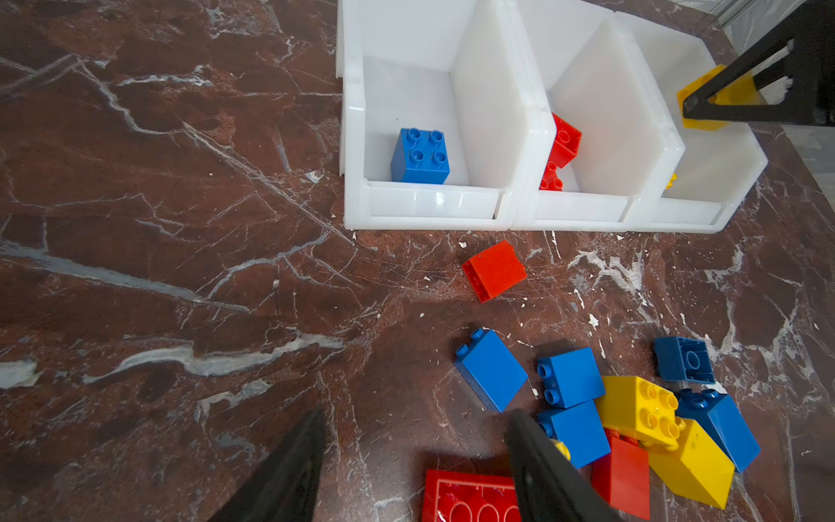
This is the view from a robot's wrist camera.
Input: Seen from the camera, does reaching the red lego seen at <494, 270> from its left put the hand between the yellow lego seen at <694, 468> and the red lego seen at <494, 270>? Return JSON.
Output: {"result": "no"}
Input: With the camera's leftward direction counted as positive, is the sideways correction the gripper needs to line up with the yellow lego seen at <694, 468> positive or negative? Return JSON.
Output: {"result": "negative"}
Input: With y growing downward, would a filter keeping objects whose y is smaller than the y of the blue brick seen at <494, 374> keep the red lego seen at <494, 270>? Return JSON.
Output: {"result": "yes"}
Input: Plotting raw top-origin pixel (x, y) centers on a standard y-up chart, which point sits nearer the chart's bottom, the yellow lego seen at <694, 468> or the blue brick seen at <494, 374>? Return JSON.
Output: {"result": "the blue brick"}
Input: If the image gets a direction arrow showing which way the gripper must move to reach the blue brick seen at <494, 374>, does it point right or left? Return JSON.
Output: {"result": "right"}
